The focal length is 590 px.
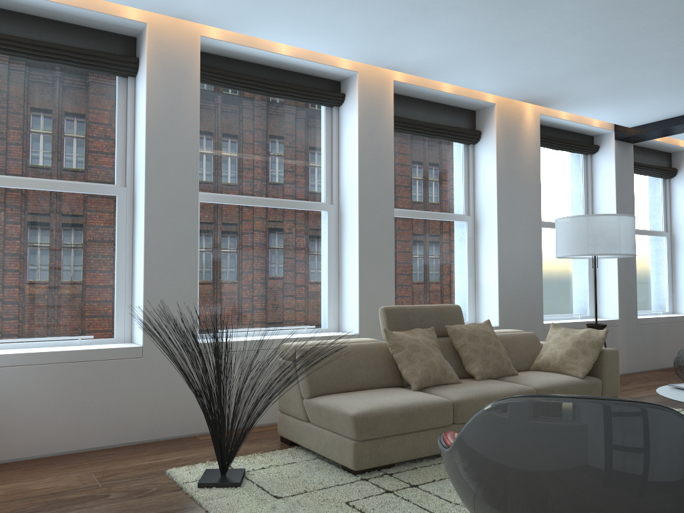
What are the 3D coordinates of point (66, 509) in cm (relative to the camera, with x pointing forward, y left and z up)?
(293, 136, -125)

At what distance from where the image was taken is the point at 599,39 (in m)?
4.58

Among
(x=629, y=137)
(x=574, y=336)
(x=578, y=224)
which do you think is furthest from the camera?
(x=629, y=137)

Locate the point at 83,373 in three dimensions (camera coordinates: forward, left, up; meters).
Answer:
(3.96, 1.73, -0.78)

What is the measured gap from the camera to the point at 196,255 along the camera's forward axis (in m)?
4.41

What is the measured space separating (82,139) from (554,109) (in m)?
5.00

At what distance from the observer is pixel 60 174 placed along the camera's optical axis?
14.0 feet

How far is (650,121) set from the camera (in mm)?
6884

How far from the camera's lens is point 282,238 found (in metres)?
5.18

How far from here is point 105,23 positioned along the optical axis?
14.0ft

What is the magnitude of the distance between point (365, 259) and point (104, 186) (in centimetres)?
221

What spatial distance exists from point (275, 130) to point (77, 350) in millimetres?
2459

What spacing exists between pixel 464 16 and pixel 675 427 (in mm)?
3476

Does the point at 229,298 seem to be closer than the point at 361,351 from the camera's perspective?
No

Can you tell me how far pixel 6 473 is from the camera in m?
3.48

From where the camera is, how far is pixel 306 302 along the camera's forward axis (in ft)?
17.3

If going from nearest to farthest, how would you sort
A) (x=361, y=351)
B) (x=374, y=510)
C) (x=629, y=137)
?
(x=374, y=510)
(x=361, y=351)
(x=629, y=137)

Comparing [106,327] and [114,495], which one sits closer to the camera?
[114,495]

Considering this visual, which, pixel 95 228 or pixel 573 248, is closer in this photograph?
pixel 95 228

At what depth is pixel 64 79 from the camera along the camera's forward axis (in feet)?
14.2

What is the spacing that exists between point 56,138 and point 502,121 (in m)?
4.29

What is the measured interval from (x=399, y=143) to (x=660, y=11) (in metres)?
2.54

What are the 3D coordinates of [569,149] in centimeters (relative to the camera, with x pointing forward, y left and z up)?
(727, -279, 131)
